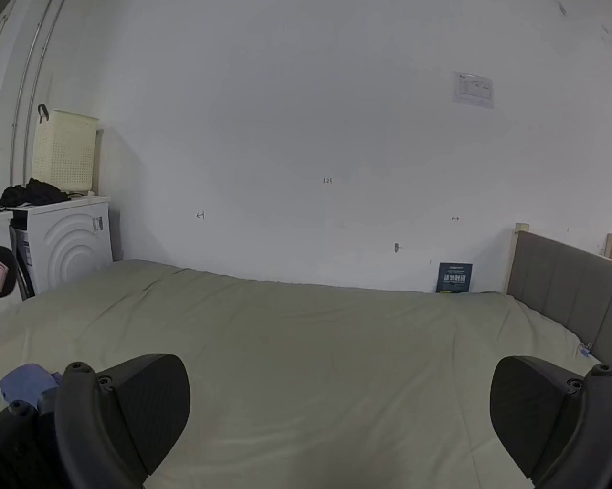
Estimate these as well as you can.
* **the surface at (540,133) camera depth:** 94.1 centimeters
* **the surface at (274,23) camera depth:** 107.8 centimeters
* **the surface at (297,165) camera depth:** 120.6 centimeters
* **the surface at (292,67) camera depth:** 111.5 centimeters
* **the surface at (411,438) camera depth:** 40.1 centimeters
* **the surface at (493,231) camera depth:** 109.8 centimeters
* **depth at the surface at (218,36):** 113.7 centimeters
